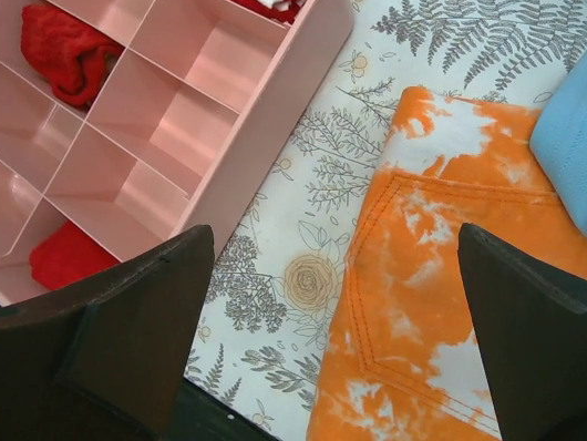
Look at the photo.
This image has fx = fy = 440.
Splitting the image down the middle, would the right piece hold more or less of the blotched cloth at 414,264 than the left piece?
more
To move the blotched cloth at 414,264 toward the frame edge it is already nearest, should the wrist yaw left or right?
left
